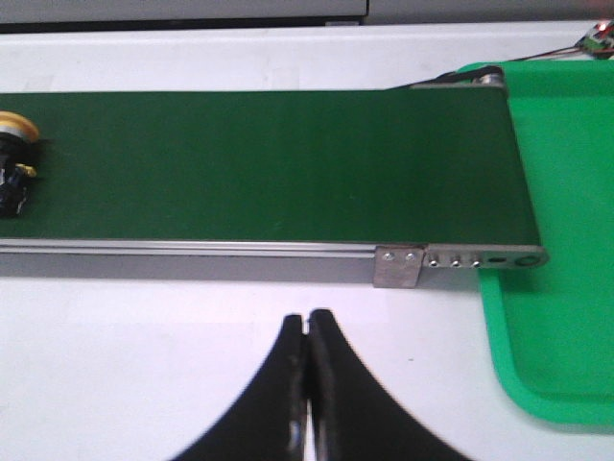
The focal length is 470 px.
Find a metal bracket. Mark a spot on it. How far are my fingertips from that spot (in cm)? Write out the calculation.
Where the fingertips would meet: at (316, 349), depth ≈ 11.7 cm
Metal bracket: at (397, 263), depth ≈ 33.8 cm
Ahead = object depth - fingertip depth = 33.8 - 11.7 = 22.1 cm
Right of the fingertips ≈ 6.4 cm
Down from the fingertips ≈ 0.0 cm
Straight-line distance = sqrt(ahead^2 + right^2 + down^2) = sqrt(22.1^2 + 6.4^2 + 0.0^2) = 23.0 cm
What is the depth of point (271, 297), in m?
0.380
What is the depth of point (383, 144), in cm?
36.3
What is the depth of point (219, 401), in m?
0.341
